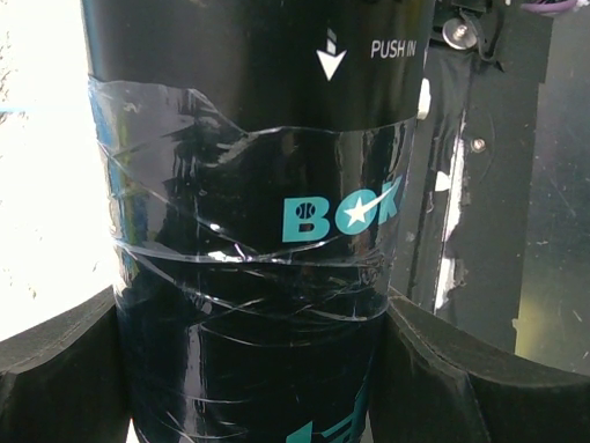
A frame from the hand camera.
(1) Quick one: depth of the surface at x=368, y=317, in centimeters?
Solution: 9.1 cm
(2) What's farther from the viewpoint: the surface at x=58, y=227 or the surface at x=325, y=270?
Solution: the surface at x=58, y=227
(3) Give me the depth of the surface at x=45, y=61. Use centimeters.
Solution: 34.4 cm
